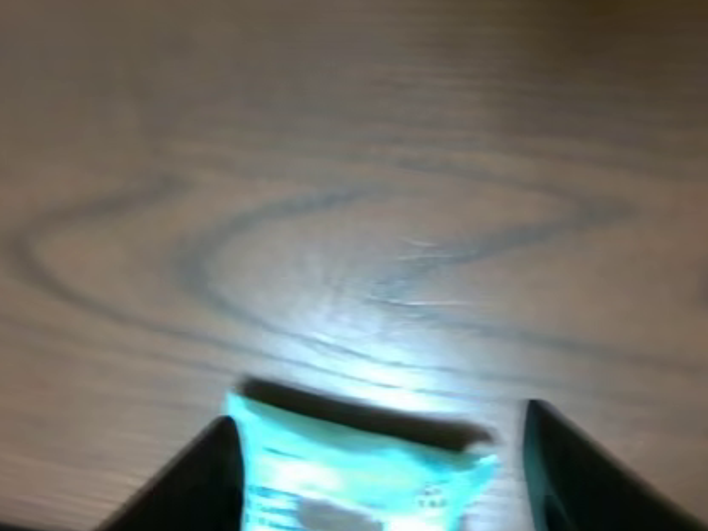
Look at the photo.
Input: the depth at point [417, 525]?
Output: About 0.235 metres from the camera.
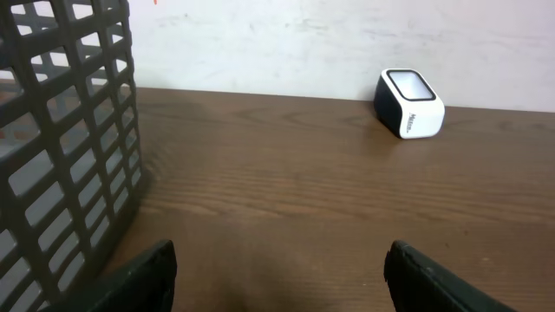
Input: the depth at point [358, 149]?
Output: About 0.459 metres from the camera.
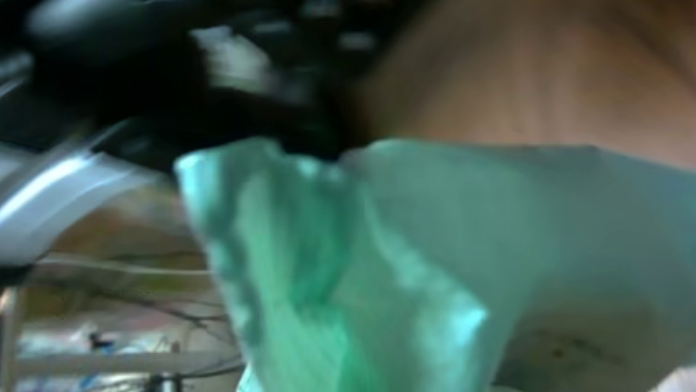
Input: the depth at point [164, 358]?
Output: About 1.599 metres from the camera.
